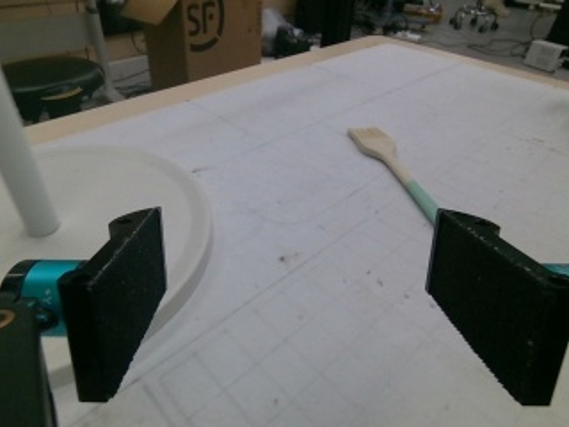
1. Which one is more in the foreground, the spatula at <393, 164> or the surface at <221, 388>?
The surface at <221, 388> is closer to the camera.
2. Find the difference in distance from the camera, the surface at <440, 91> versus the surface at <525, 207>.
The surface at <440, 91> sits 18.8cm further back.
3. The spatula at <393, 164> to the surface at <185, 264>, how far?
Looks like 20.1cm.
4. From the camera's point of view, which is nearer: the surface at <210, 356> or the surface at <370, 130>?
The surface at <210, 356> is closer to the camera.
